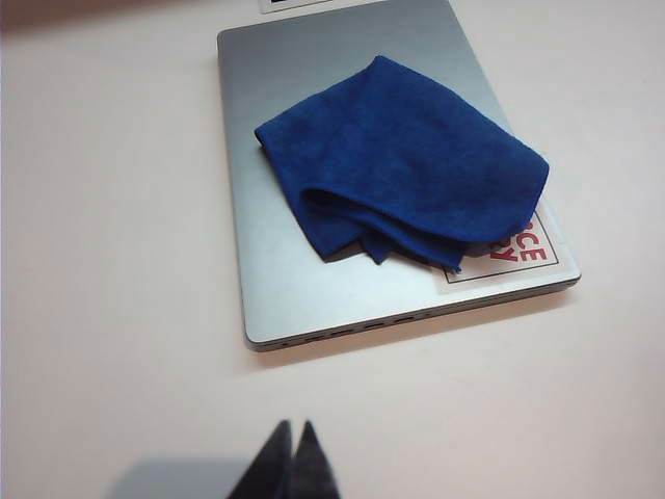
Q1. If this picture were rotated 180 degrees, would the laptop end up to the right or left of the blue rag?
A1. right

Q2. Counting the laptop and the blue rag, how many lie further left in the image than the blue rag: one or none?
A2. one

Q3. If you rotated this photo by 180 degrees, would the laptop be the lower of the two, compared with the blue rag?
A3. no

